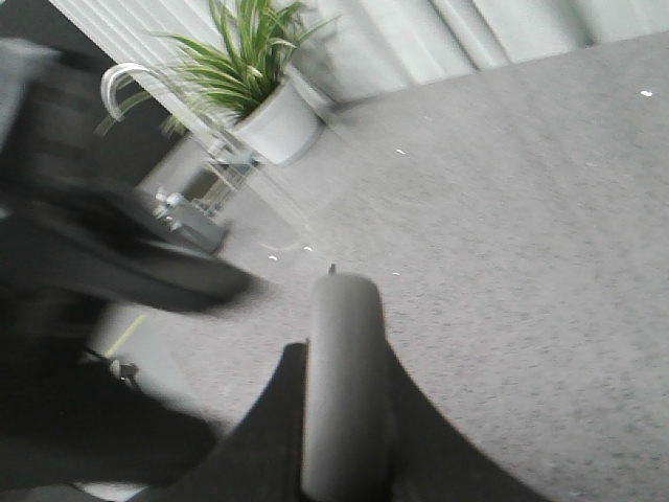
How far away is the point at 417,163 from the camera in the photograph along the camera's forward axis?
71.7 cm

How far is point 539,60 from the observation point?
2.231 ft

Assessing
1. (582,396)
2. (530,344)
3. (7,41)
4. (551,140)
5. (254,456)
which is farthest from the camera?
(551,140)

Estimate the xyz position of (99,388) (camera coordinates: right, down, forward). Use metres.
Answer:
(-0.074, 0.046, 0.161)

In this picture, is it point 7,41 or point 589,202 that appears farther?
point 589,202

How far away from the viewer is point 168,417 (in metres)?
0.15

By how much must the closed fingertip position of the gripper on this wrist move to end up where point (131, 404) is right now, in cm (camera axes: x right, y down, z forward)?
(-6.2, 1.7, 3.6)

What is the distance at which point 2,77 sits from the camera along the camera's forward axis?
0.15 metres

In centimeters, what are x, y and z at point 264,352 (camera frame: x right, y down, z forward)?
(-9.4, 14.4, 65.3)

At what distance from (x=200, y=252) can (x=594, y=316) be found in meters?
0.32

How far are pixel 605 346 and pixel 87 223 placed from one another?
34.0 centimetres

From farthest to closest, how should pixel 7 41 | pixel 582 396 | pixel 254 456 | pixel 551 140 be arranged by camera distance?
pixel 551 140, pixel 582 396, pixel 7 41, pixel 254 456

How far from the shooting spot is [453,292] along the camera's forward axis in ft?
1.63

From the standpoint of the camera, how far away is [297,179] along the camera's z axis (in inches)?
39.48

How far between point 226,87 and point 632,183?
0.78 m

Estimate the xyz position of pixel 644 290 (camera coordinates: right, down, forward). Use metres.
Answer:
(0.218, 0.036, 0.369)

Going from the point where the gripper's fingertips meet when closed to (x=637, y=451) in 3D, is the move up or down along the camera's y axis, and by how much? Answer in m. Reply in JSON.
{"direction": "down", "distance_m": 0.093}

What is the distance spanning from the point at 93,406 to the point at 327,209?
667 mm

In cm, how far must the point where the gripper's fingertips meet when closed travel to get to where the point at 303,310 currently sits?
54.8

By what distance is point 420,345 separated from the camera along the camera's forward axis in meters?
0.48

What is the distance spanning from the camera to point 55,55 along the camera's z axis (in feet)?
0.50

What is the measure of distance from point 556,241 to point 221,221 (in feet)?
2.75

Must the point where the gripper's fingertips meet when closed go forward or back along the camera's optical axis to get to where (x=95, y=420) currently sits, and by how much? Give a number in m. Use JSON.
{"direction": "forward", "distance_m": 0.042}

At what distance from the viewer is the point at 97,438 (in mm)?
161

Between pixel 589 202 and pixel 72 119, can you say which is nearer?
pixel 72 119

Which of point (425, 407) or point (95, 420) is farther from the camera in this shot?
point (95, 420)

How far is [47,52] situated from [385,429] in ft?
0.48
